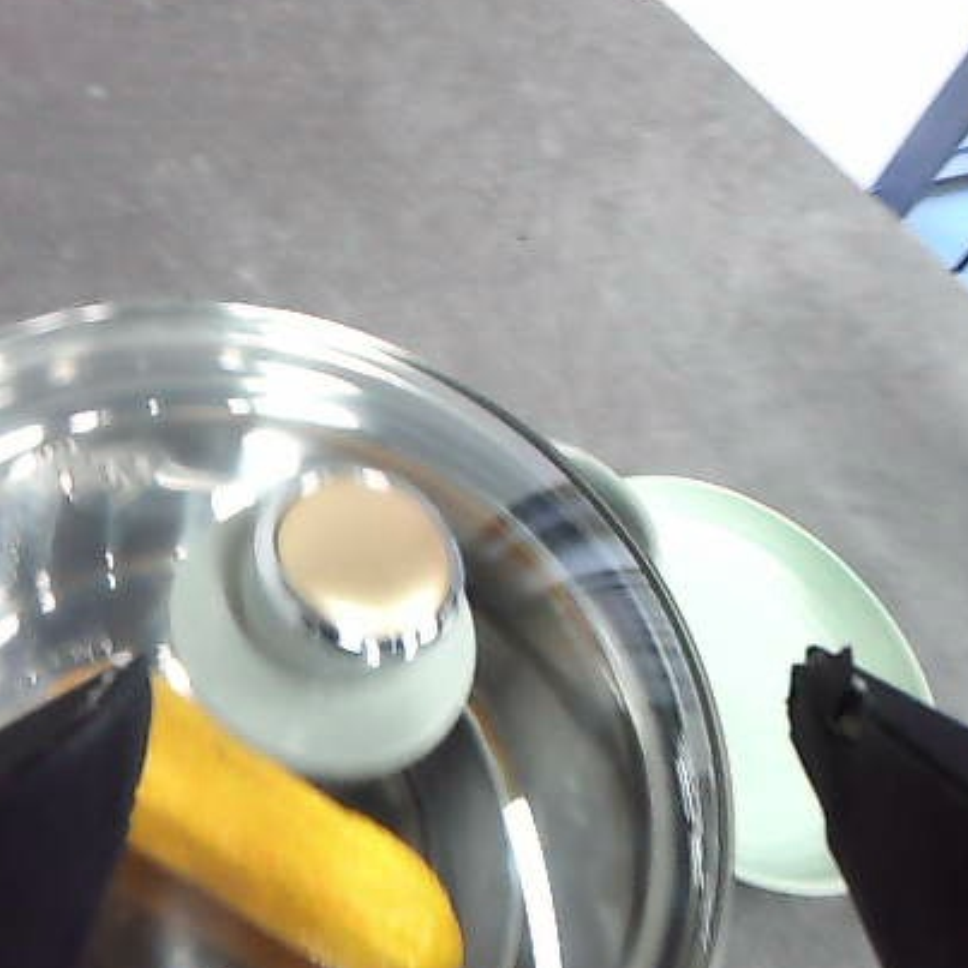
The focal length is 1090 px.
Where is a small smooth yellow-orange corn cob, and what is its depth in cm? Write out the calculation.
Location: (291, 849)
Edge pixels: (243, 919), (326, 795)
Size in pixels = sqrt((326 - 243)^2 + (919 - 795)^2) = 149 px
True size: about 3.6 cm
Depth = focal length * true size / size in pixels = 1090 * 3.6 / 149 = 26.3 cm
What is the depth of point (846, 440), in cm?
66.0
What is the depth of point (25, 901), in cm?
10.1
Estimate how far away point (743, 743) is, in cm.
47.7
